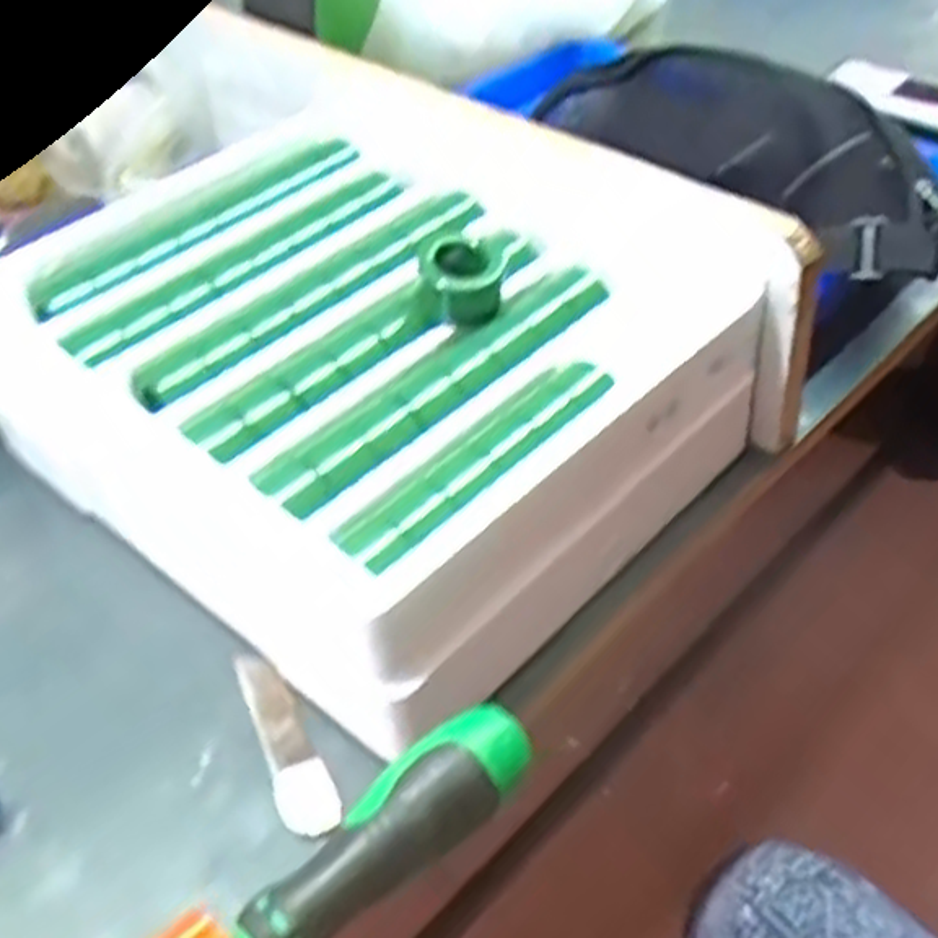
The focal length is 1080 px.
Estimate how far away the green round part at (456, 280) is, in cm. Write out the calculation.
Edges: (460, 232), (460, 327)
Actual size: about 4.5 cm
Size in the image = 327 - 232 = 95 px
Distance = focal length * actual size / size in the image = 1080 * 4.5 / 95 = 51.2 cm
